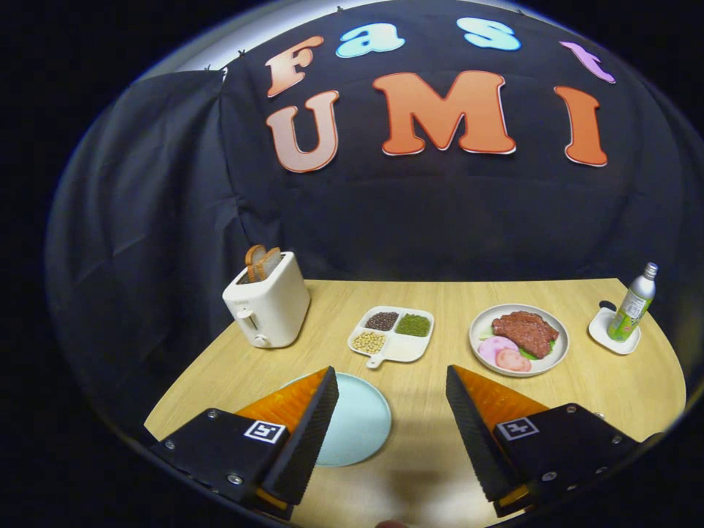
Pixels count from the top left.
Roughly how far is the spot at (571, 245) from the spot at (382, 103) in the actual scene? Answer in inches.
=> 30.5
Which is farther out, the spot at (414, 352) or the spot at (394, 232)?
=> spot at (394, 232)
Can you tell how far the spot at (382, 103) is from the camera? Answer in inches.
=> 22.2
